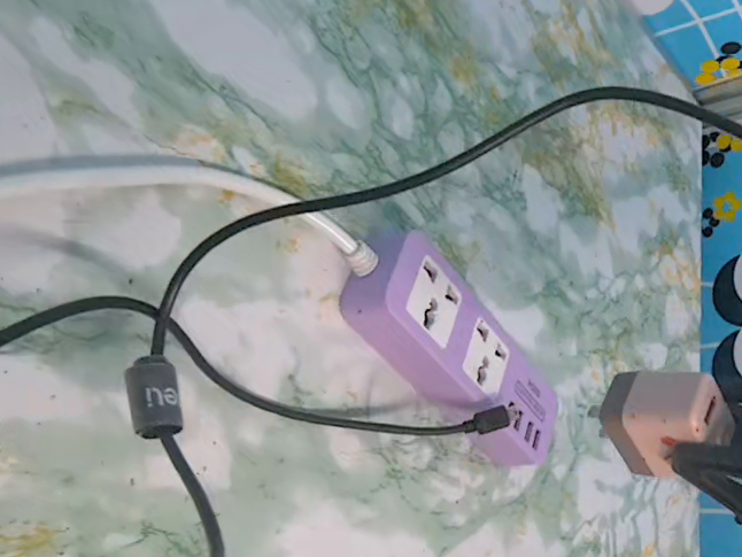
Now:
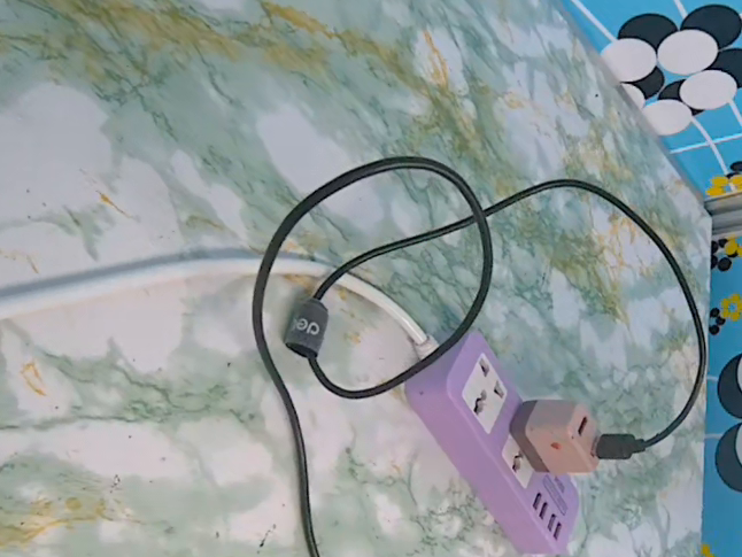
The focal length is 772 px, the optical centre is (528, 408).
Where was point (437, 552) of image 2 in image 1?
[405, 486]
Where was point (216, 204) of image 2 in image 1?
[97, 86]
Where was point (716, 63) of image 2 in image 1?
out of view
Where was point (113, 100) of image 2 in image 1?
out of view
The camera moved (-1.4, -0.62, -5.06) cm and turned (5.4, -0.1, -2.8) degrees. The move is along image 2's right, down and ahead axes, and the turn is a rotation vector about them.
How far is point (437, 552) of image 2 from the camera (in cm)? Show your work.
Match in image 1: (405, 486)
Lens distortion: small, but non-square pixels can throw off triangulation
Depth by eye ≈ 45.8 cm
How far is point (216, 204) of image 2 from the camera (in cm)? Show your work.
Match in image 1: (97, 86)
Lens distortion: small, but non-square pixels can throw off triangulation
Depth by eye ≈ 34.6 cm
